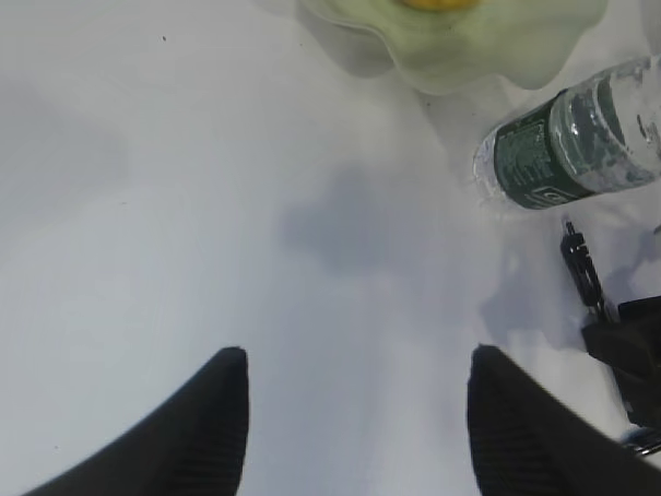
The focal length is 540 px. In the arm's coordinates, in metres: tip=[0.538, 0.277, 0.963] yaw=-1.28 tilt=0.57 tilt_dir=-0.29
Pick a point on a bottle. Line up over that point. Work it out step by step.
Bottle: pixel (590, 136)
Spot straight below the gripper: (243, 333)
Error right in the picture: about 0.150 m
Error up in the picture: about 0.099 m
Picture right, in the arm's axes = (cos(yaw), sin(yaw)) = (cos(-1.28), sin(-1.28)) = (0.287, -0.958)
Picture up, in the arm's axes = (-sin(yaw), cos(yaw)) = (0.958, 0.287)
Move = error right * picture right + error up * picture up = 0.150 * (0.287, -0.958) + 0.099 * (0.958, 0.287) = (0.138, -0.115) m
New position = tip + move = (0.538, 0.277) + (0.138, -0.115) = (0.676, 0.162) m
Length of the move = sqrt(0.138^2 + (-0.115)^2) = 0.180 m
Lined up before the move (within 0.02 m)? 0.180 >= 0.02, so no
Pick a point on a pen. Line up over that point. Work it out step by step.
Pen: pixel (581, 268)
Spot straight below the gripper: (243, 333)
Error right in the picture: about 0.225 m
Error up in the picture: about 0.042 m
Picture right, in the arm's axes = (cos(yaw), sin(yaw)) = (cos(-1.28), sin(-1.28)) = (0.287, -0.958)
Picture up, in the arm's axes = (-sin(yaw), cos(yaw)) = (0.958, 0.287)
Move = error right * picture right + error up * picture up = 0.225 * (0.287, -0.958) + 0.042 * (0.958, 0.287) = (0.105, -0.203) m
New position = tip + move = (0.538, 0.277) + (0.105, -0.203) = (0.643, 0.074) m
Length of the move = sqrt(0.105^2 + (-0.203)^2) = 0.229 m
Lined up before the move (within 0.02 m)? 0.229 >= 0.02, so no
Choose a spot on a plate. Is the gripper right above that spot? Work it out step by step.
Plate: pixel (470, 49)
Spot straight below the gripper: (243, 333)
Error right in the picture: about 0.143 m
Error up in the picture: about 0.185 m
Picture right, in the arm's axes = (cos(yaw), sin(yaw)) = (cos(-1.28), sin(-1.28)) = (0.287, -0.958)
Picture up, in the arm's axes = (-sin(yaw), cos(yaw)) = (0.958, 0.287)
Move = error right * picture right + error up * picture up = 0.143 * (0.287, -0.958) + 0.185 * (0.958, 0.287) = (0.218, -0.084) m
New position = tip + move = (0.538, 0.277) + (0.218, -0.084) = (0.756, 0.193) m
Length of the move = sqrt(0.218^2 + (-0.084)^2) = 0.234 m
Lined up (within 0.02 m)? 0.234 >= 0.02, so no
